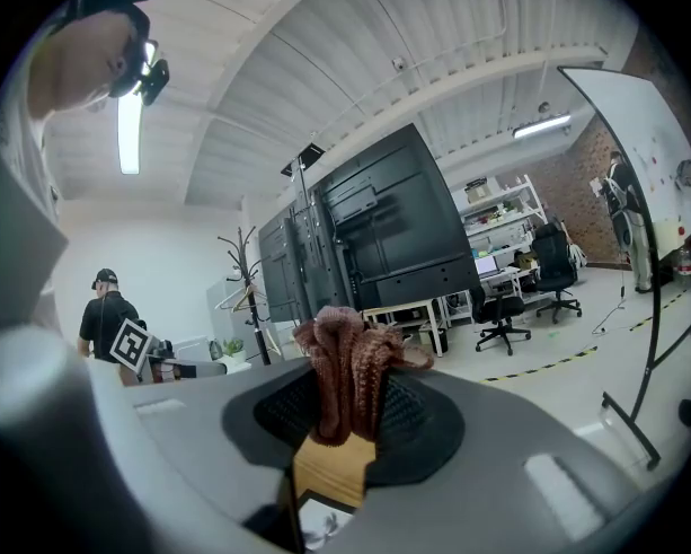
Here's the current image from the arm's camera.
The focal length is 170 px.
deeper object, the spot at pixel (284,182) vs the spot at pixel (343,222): The spot at pixel (284,182).
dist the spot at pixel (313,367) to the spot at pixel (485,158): 360 centimetres.
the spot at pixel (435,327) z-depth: 183 centimetres.
